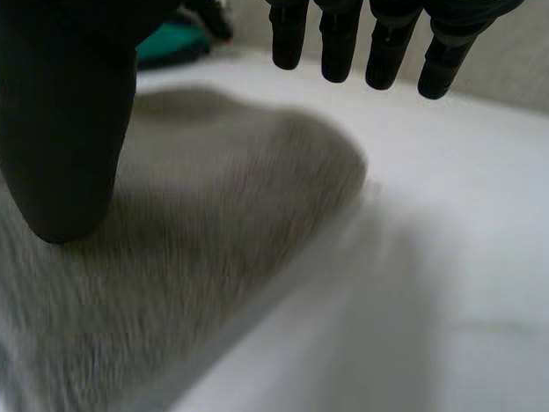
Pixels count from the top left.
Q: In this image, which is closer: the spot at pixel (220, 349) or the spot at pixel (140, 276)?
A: The spot at pixel (220, 349).
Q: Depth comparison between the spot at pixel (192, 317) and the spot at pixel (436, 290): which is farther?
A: The spot at pixel (436, 290).
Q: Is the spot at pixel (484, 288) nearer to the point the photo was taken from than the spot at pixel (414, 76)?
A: Yes.
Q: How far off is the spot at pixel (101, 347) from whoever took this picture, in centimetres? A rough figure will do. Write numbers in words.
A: Thirteen centimetres.
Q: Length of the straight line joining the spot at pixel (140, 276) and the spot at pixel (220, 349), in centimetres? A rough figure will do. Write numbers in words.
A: Five centimetres.
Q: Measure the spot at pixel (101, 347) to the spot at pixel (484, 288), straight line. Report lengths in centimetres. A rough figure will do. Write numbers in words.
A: Eighteen centimetres.
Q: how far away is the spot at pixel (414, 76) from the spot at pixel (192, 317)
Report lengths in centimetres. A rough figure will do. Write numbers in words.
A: Sixty-one centimetres.
